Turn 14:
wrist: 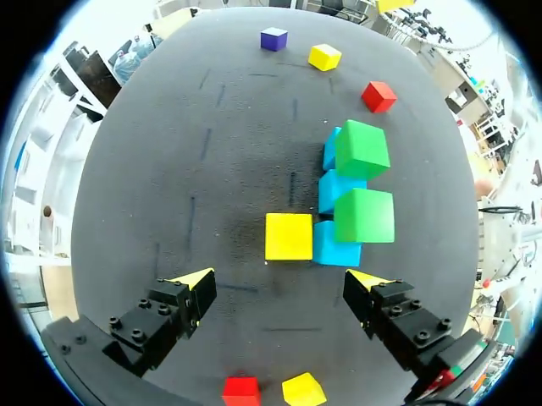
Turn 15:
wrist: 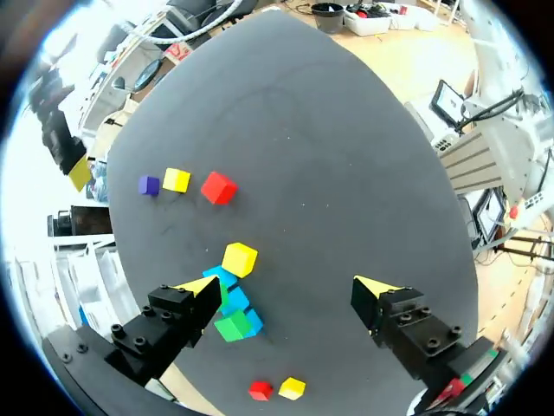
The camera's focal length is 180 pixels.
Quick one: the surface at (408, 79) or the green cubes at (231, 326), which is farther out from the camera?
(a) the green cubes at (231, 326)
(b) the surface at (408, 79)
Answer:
(b)
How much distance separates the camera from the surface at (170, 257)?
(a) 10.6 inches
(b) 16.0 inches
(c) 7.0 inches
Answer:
(a)
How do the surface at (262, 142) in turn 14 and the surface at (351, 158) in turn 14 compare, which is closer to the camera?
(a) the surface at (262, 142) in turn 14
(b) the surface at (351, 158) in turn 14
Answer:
(b)
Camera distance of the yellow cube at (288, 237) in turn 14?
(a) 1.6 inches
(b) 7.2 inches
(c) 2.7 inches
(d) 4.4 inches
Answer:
(d)
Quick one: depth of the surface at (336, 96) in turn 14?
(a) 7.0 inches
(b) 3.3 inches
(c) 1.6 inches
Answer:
(a)
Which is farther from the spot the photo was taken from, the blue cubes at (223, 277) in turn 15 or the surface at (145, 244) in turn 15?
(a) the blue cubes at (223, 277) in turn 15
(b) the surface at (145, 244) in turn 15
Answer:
(b)
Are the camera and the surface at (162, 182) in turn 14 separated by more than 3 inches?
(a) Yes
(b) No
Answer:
(a)
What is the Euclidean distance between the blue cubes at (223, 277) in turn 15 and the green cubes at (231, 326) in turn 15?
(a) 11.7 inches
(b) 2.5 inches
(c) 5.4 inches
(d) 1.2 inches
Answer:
(b)
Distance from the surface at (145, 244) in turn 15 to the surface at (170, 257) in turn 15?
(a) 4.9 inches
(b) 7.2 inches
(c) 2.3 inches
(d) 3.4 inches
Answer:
(d)
